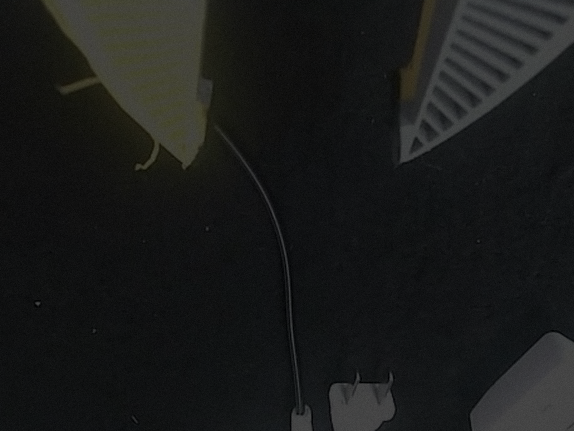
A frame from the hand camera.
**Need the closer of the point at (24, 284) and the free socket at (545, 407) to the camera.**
free socket at (545, 407)

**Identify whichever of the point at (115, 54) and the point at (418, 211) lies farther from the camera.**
point at (418, 211)

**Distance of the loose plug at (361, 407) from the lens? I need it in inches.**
8.4

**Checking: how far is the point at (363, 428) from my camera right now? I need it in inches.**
8.6

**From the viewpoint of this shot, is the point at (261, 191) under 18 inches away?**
Yep.

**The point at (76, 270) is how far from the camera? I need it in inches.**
8.6

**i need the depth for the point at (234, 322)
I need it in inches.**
8.6

